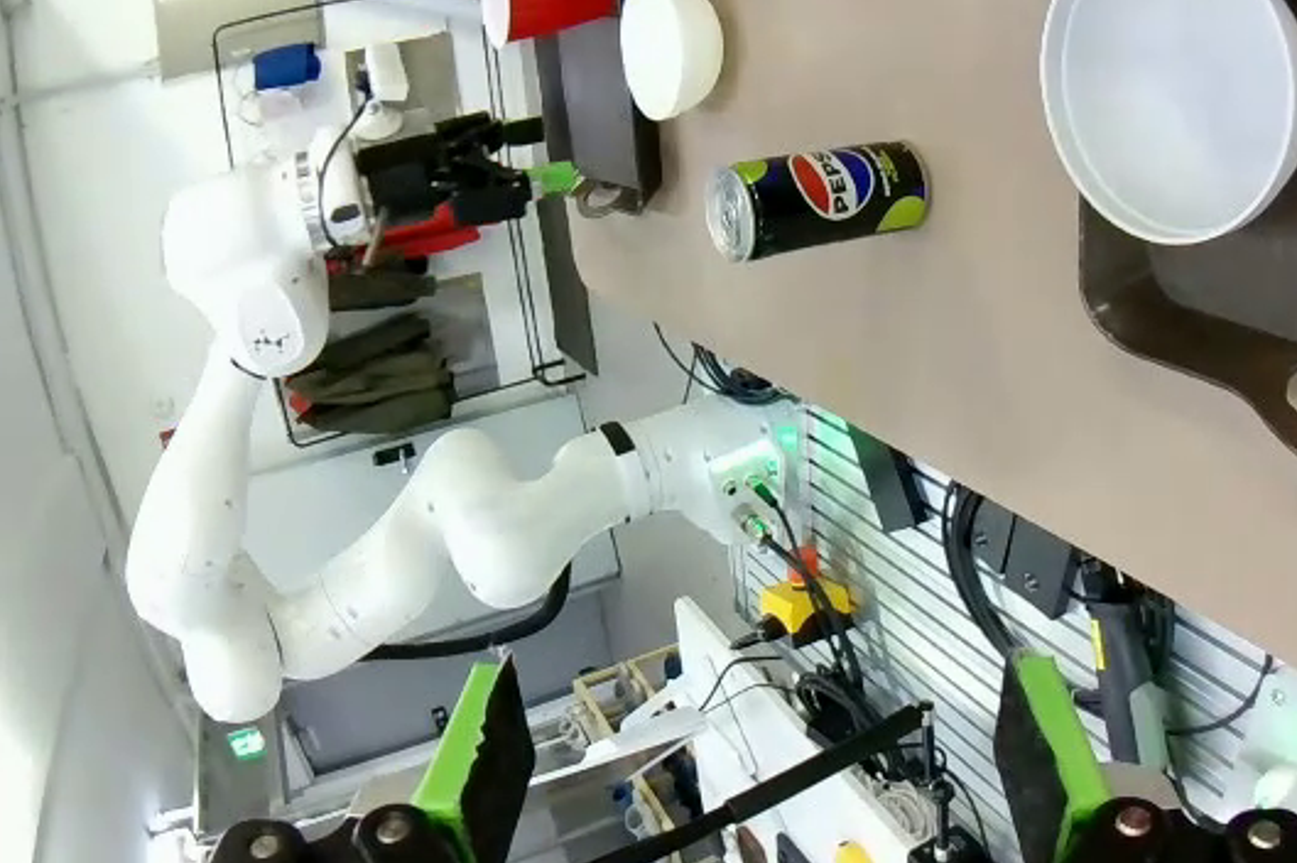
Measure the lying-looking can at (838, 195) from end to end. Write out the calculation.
Actual size ≈ 12.4 cm
Opposite edges: (706, 217), (926, 181)
Size in the image = sqrt((926 - 706)^2 + (217 - 181)^2) = 223 px
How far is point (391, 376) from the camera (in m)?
3.742
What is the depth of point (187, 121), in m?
2.844
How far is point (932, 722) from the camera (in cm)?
80.7
